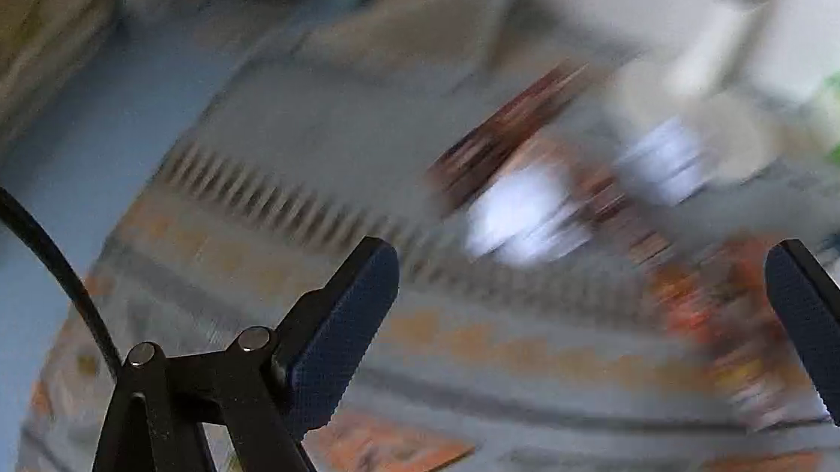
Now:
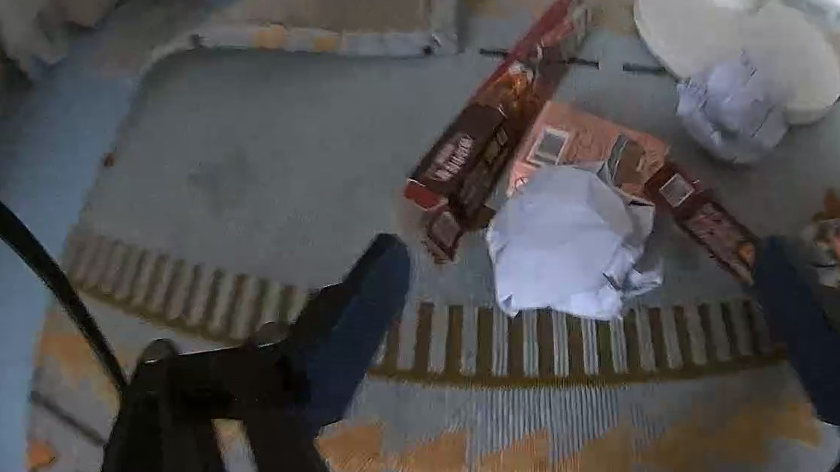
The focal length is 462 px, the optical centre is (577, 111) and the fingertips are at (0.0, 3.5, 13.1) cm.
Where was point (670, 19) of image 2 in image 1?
[637, 94]
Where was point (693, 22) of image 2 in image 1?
[655, 99]
